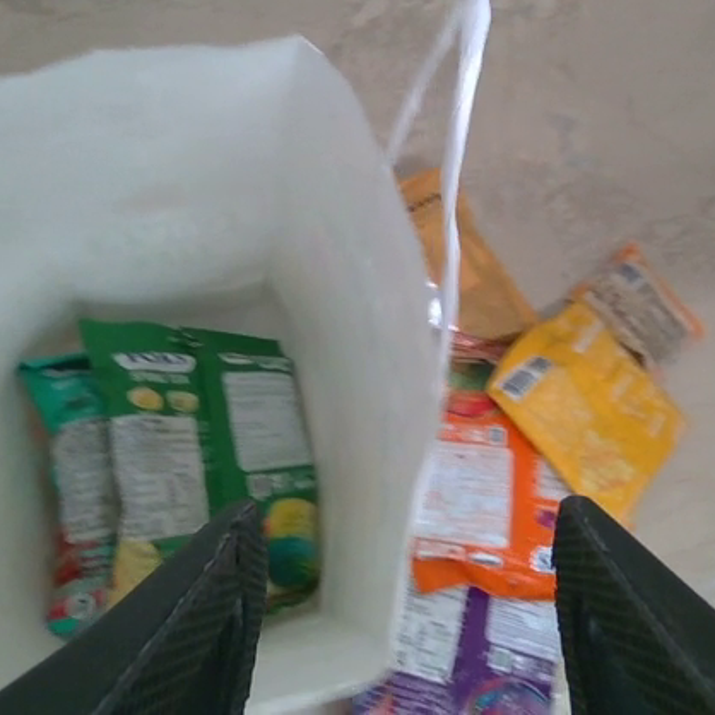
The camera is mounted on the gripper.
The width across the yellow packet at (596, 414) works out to 12.9 cm.
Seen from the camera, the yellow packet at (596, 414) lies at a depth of 45.8 cm.
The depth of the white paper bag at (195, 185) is 30.0 cm.
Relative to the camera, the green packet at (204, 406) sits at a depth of 36.8 cm.
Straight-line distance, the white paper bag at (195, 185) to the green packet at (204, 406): 13.1 cm.
